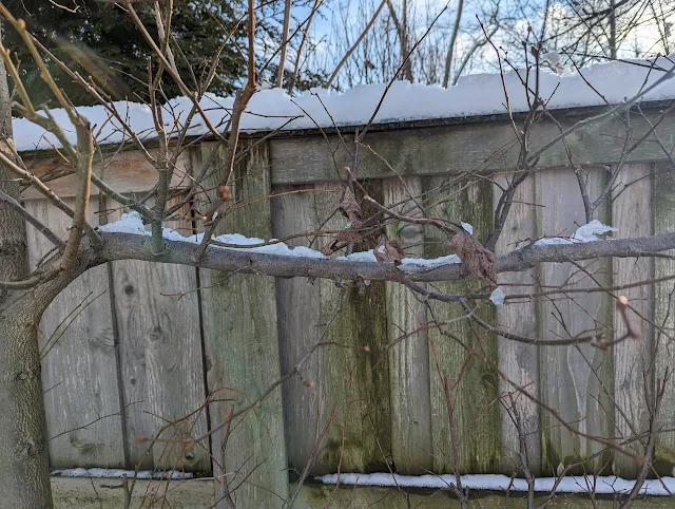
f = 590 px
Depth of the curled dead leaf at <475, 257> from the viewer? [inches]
29.3

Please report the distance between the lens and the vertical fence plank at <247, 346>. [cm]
112.0

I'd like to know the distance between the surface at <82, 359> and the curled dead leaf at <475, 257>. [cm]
90.3

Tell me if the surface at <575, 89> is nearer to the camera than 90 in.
yes

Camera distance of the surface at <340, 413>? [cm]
115.0

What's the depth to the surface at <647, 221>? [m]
1.056

